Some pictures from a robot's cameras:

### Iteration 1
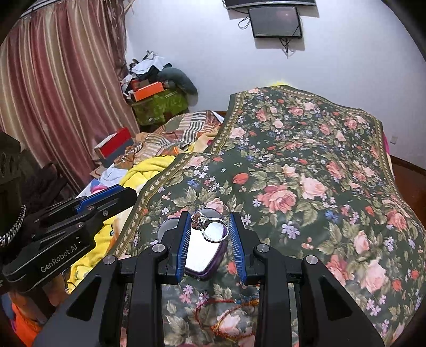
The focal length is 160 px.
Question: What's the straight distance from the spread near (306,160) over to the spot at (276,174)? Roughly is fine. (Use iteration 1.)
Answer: 5 inches


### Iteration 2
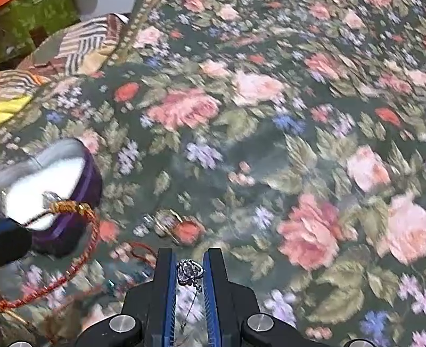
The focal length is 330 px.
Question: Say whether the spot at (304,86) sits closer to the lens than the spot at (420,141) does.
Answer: nope

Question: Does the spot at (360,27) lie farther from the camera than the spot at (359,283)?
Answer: yep

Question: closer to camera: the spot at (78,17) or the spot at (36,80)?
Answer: Closer: the spot at (36,80)

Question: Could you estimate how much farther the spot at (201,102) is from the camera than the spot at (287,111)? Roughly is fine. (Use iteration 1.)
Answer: I'd say 41 inches.

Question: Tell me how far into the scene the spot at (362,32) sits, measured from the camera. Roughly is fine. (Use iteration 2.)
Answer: 21 inches or so.

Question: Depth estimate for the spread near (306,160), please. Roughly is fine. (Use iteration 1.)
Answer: Close to 13 inches.

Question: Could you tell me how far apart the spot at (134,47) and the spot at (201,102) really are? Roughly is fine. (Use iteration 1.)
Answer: Estimated: 45 inches.

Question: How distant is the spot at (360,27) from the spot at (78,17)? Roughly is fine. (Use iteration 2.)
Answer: Roughly 62 inches.

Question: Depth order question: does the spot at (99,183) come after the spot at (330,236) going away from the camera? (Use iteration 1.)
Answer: yep

